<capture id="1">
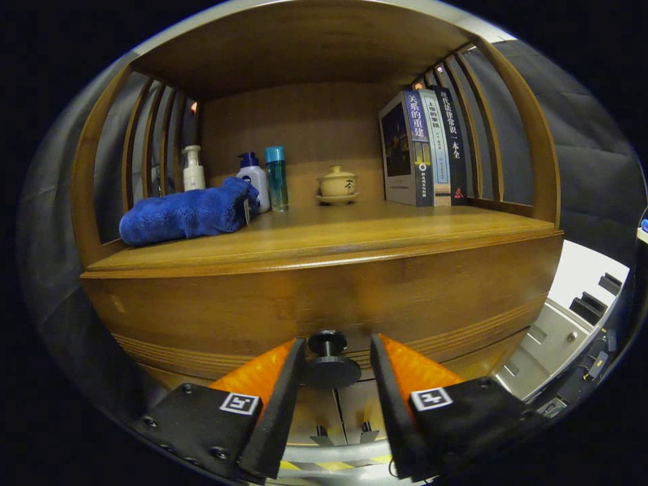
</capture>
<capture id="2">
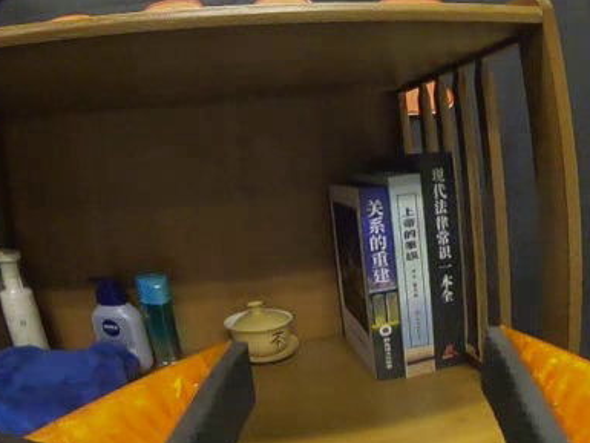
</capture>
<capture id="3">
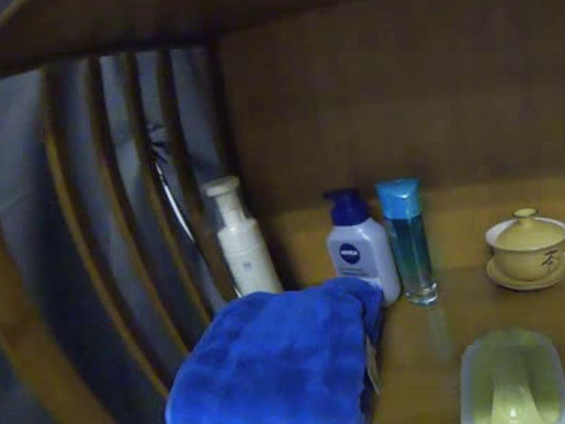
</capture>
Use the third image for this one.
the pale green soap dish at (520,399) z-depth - 21 cm
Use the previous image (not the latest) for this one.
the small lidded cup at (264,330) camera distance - 55 cm
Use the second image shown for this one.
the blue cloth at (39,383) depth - 41 cm
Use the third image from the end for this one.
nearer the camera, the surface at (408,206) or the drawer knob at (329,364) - The drawer knob at (329,364)
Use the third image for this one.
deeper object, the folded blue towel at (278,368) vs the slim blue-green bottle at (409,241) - The slim blue-green bottle
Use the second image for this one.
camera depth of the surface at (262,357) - 57 cm
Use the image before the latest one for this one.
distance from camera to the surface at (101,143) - 59 cm
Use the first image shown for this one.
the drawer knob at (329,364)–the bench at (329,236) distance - 10 cm
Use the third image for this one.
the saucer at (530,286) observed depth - 37 cm
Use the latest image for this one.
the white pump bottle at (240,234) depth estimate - 46 cm
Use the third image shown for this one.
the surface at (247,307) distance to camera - 42 cm
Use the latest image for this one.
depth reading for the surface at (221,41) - 50 cm
